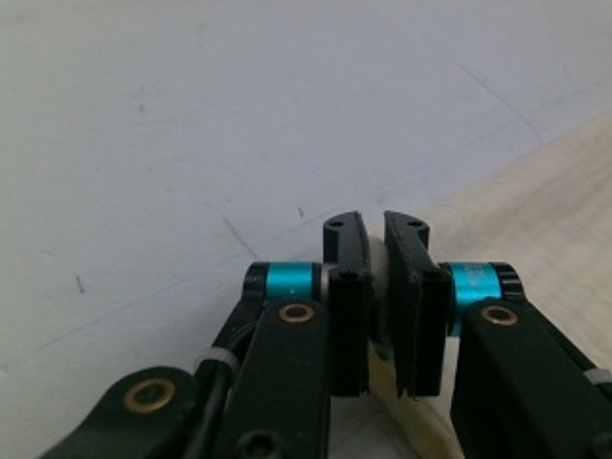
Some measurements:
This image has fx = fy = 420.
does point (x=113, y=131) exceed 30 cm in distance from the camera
no
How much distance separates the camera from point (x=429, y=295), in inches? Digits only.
3.0
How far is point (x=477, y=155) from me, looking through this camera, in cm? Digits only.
16.6
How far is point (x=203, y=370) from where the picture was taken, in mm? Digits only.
65
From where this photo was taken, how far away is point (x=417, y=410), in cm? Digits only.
8.6
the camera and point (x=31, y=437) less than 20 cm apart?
yes
